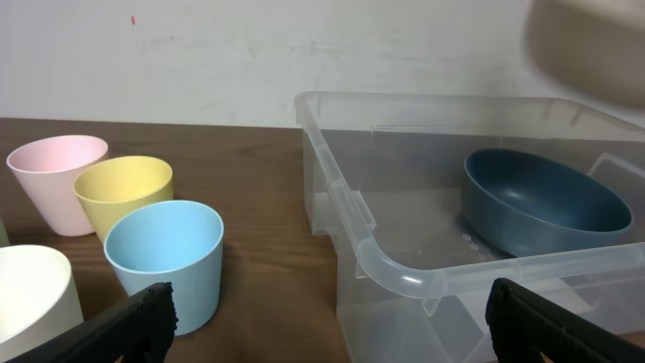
Give me the side offset to the dark blue bowl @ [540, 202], measured from the fingertips.
A) right by 28.2 centimetres B) left by 28.2 centimetres
A
Say how far the tool tip is from the container @ [388, 142].
A) 134.7 centimetres B) 34.1 centimetres C) 67.8 centimetres D) 17.2 centimetres
B
What's the along-axis gap between the gripper tips and the dark blue bowl?
A) 13.7 centimetres B) 20.2 centimetres C) 29.9 centimetres
C
